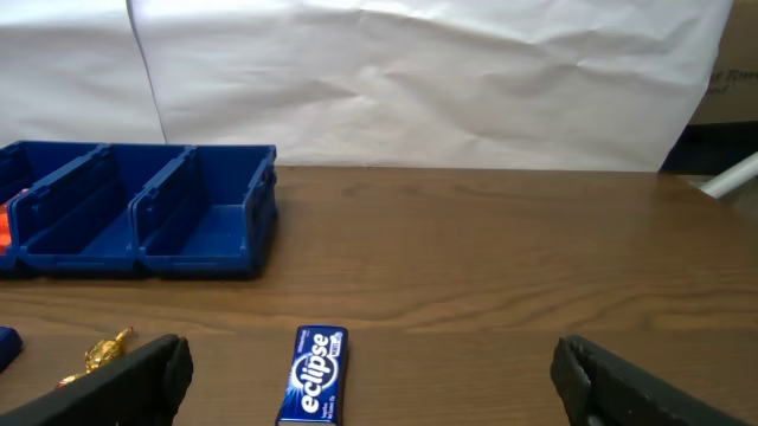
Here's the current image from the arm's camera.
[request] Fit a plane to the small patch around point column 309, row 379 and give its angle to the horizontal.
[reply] 2°
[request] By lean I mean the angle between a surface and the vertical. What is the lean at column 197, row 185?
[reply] 2°
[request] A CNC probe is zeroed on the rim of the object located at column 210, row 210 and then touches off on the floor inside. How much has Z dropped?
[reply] 79 mm
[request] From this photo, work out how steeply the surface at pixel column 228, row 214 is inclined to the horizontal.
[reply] 1°
